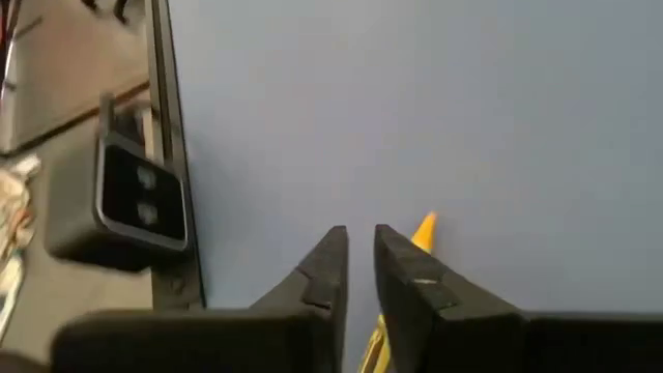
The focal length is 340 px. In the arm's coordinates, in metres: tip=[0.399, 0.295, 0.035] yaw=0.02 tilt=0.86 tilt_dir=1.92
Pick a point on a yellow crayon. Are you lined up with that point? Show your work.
Yellow crayon: at (424, 230)
Going straight down, the gripper lands at: (382, 261)
Gap right in the image ~ 0.018 m
Gap up in the image ~ 0.010 m
Image right, in the arm's axes = (cos(yaw), sin(yaw)) = (cos(0.02), sin(0.02)) = (1.000, 0.020)
Image up, in the arm's axes = (-sin(yaw), cos(yaw)) = (-0.020, 1.000)
Move = gap right * image right + gap up * image up = 0.018 * (1.000, 0.020) + 0.010 * (-0.020, 1.000) = (0.018, 0.010) m
New position = tip + move = (0.399, 0.295) + (0.018, 0.010) = (0.417, 0.305) m
Length of the move = sqrt(0.018**2 + 0.010**2) = 0.021 m
Lined up (within 0.02 m)? 0.021 >= 0.02, so no
